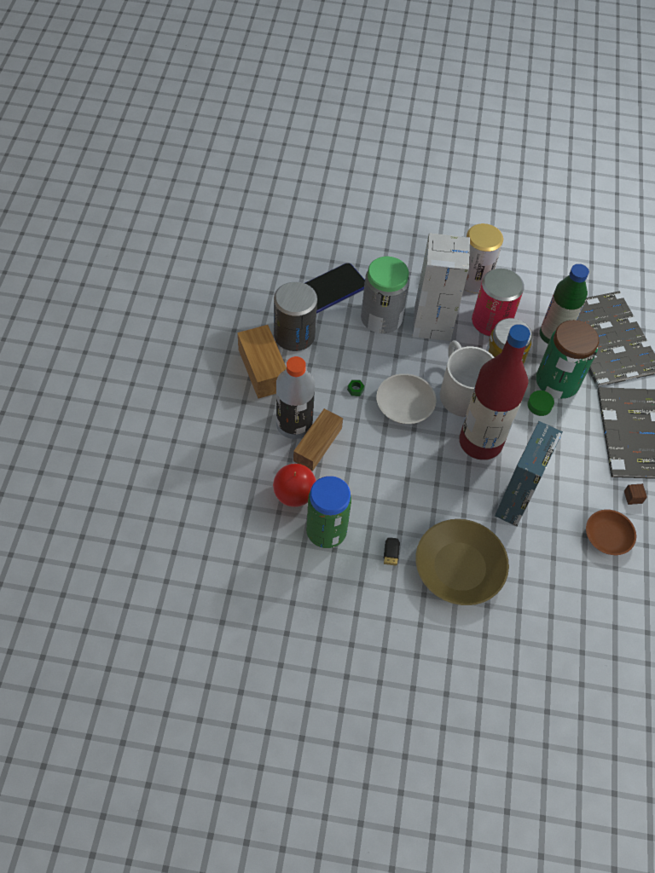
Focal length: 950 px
Q: Using depth, how far is the jar seen at (x=385, y=294) from the bottle seen at (x=565, y=301) (cm)? No need to be exact. Say it as you would aloud.
A: thirty-one centimetres
Q: What's the depth to the cap seen at (x=541, y=402) (cm)? No need to be exact. Say it as you would aloud.
A: one hundred sixty-four centimetres
Q: What's the range from the camera to the bottle seen at (x=565, y=301) (cm)? No need to be exact. Say it as you would aloud.
A: one hundred sixty-three centimetres
